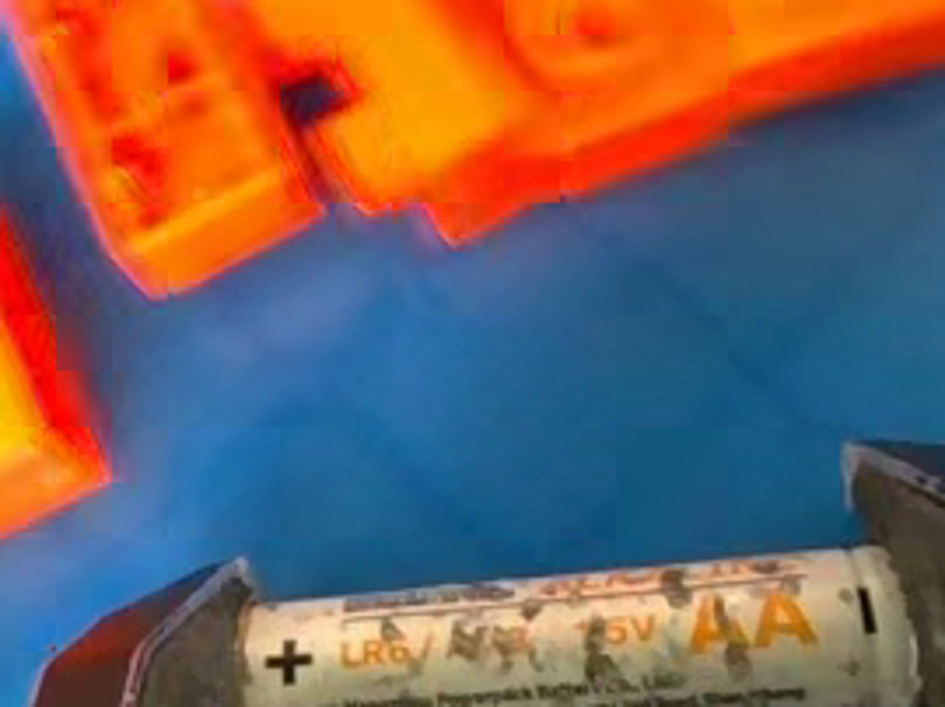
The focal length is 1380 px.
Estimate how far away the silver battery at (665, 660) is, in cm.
9.4
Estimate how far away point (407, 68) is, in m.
0.11
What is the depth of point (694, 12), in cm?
11.1
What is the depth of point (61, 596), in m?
0.12
